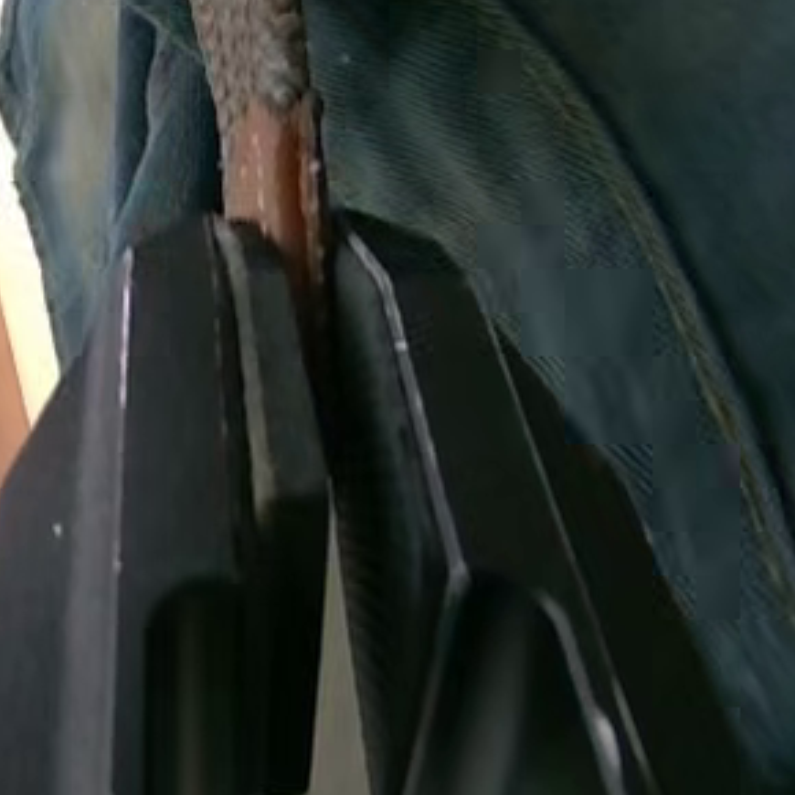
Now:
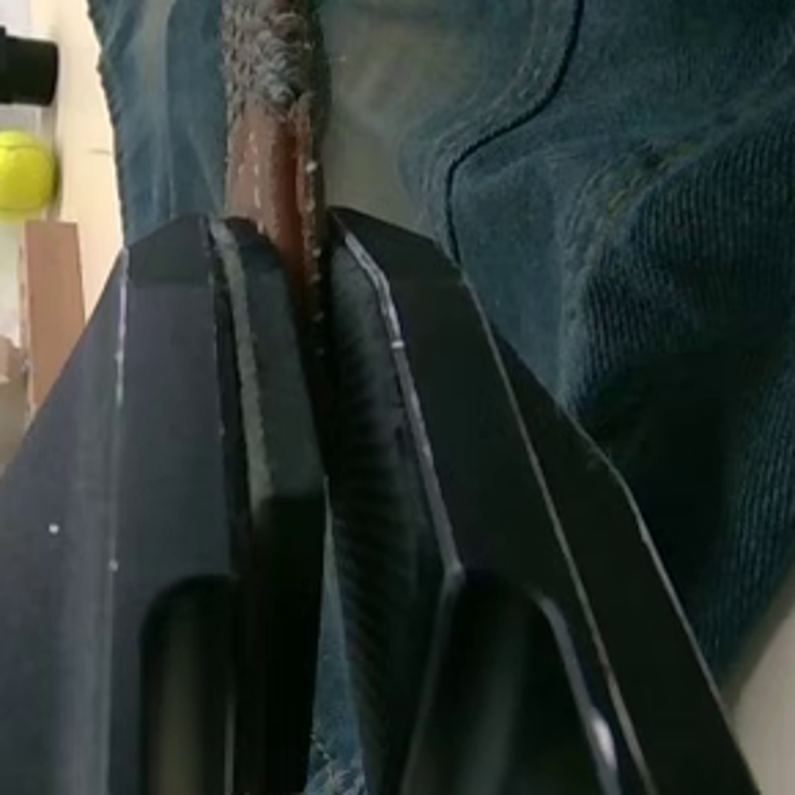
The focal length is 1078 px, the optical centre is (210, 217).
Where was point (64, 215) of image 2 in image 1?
out of view
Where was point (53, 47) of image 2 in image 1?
out of view
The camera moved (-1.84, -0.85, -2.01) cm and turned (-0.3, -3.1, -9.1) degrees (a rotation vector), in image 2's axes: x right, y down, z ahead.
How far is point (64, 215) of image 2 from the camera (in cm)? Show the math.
Match in image 1: out of view, so can't triangulate
Depth ≈ 76.7 cm
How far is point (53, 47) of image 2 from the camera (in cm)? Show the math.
Match in image 1: out of view, so can't triangulate
Depth ≈ 83.3 cm
